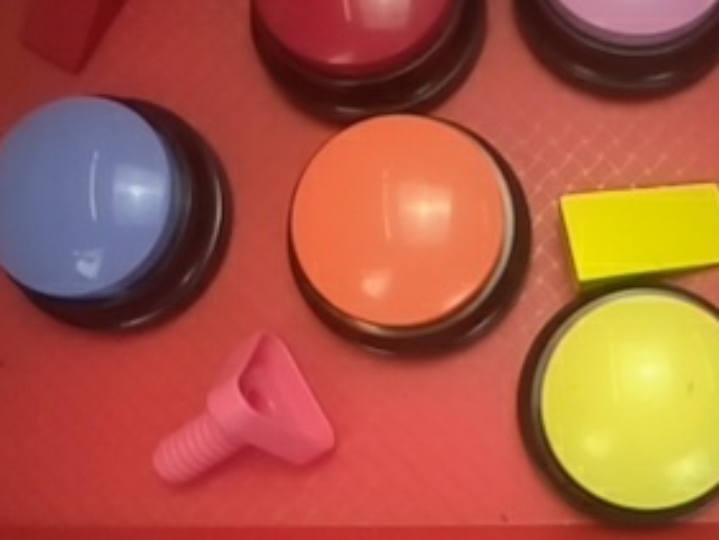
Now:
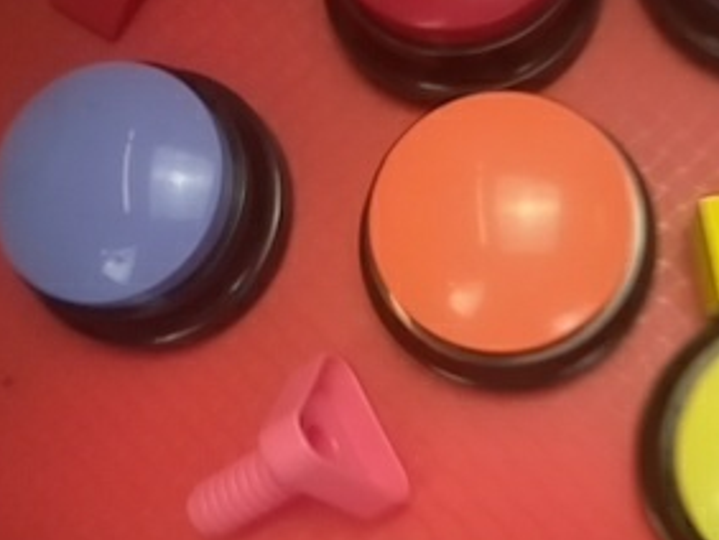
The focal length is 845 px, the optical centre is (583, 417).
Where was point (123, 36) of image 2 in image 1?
[85, 69]
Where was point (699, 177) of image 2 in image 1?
[568, 177]
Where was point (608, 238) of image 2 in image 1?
[486, 231]
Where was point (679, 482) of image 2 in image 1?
[546, 427]
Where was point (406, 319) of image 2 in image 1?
[324, 302]
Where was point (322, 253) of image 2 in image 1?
[258, 248]
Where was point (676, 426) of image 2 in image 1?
[542, 382]
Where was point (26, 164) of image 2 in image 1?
[10, 182]
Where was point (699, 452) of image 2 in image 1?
[557, 402]
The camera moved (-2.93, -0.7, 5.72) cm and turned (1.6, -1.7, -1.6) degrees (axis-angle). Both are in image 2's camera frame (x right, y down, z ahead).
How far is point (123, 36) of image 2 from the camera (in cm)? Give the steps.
In image 1: (85, 69)
Lens distortion: too large to triangulate
Depth by eye: about 26.6 cm
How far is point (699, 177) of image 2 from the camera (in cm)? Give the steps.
In image 1: (568, 177)
Lens distortion: small
Without the rotation = (568, 177) rotated by (-1.6, 1.7, 1.6) degrees = (599, 202)
Parallax in x = 599 - 699 = -100 px
Pixels from centre = 599 - 583 = 16 px
Depth = (focal length * move right - pixels from centre * move ahead) / parallax = (845 * (-2.93) - 16 * 5.72) / (-100) = (-2475.85 - 91.52) / (-100) = -2567.37 / (-100) = 25.7 cm
